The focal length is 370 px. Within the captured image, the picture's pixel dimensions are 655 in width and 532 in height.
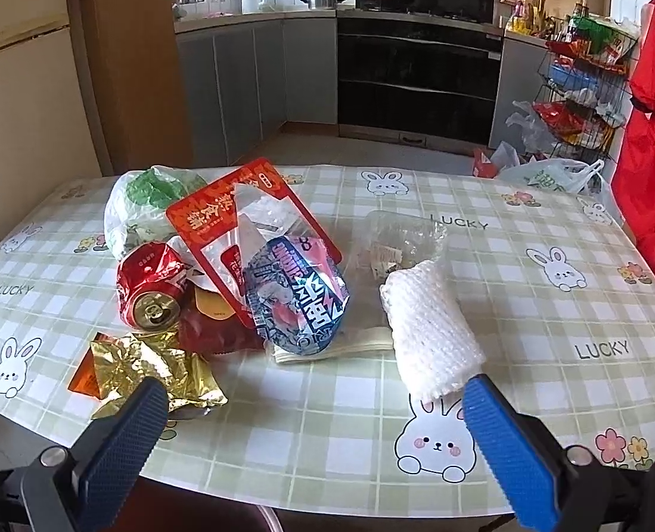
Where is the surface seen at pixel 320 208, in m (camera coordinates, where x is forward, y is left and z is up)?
(0.559, 0.011, 0.089)

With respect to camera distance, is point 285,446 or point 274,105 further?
point 274,105

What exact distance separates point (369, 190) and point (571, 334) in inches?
15.26

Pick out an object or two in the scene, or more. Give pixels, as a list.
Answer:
- foam net (432,329)

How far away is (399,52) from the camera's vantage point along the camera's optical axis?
5.717 feet

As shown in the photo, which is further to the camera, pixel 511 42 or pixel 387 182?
pixel 511 42

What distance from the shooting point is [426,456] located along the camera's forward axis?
0.262m

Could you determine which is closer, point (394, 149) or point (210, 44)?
point (210, 44)

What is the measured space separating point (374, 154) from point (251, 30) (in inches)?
36.75

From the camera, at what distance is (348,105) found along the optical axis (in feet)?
6.656

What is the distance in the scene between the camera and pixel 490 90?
1.715 meters

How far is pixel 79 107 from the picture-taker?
2.346 ft

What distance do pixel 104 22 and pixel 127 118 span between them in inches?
11.44

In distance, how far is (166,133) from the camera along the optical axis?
1.019m

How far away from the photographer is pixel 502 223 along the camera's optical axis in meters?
0.532

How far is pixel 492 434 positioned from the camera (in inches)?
3.71

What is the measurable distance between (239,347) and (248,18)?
1.652 metres

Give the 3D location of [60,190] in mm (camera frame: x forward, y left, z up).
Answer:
(675, 616, 181)
